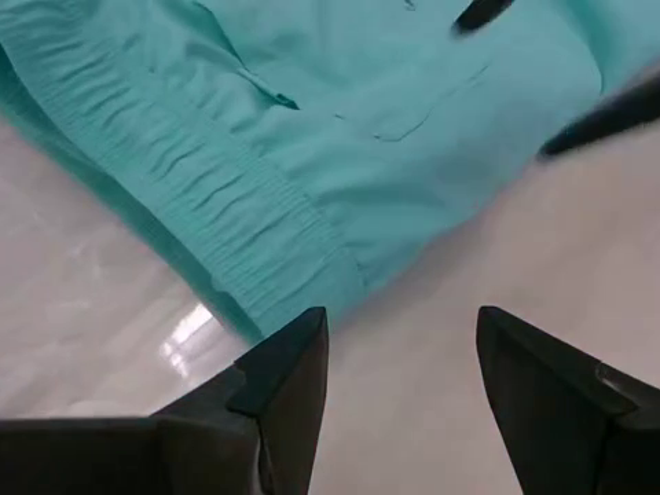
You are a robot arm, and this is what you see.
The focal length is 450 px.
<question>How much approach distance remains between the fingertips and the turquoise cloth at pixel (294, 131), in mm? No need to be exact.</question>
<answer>roughly 104 millimetres</answer>
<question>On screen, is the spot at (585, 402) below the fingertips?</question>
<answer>yes</answer>
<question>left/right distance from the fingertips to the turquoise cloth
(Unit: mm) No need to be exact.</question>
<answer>40 millimetres to the left</answer>
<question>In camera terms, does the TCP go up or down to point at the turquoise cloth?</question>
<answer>up</answer>
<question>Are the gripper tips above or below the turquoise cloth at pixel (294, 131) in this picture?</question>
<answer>below</answer>
